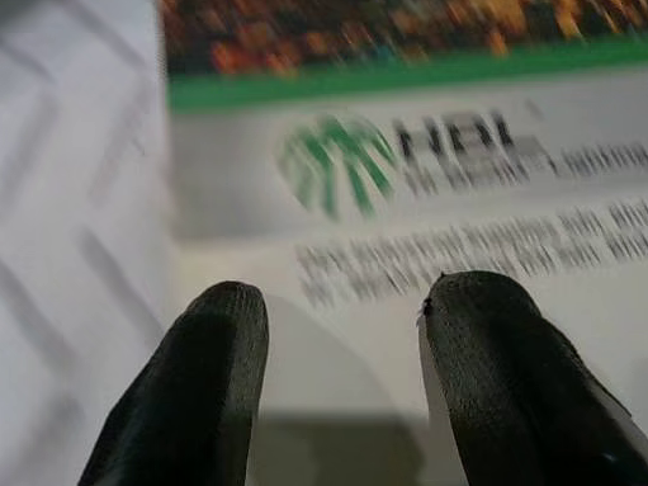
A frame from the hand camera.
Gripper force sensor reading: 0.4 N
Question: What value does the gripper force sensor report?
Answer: The gripper force sensor reports 0.4 N.

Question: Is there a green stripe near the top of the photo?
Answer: Yes, a green stripe is visible near the top of the photo.

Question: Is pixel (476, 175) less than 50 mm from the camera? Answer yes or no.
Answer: No

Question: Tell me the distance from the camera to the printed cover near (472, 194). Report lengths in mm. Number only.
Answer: 114

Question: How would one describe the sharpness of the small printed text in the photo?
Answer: Blurred and difficult to read.

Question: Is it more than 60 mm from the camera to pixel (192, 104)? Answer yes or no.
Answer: Yes

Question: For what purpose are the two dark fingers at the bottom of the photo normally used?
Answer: They are normally used for grasping and holding objects.

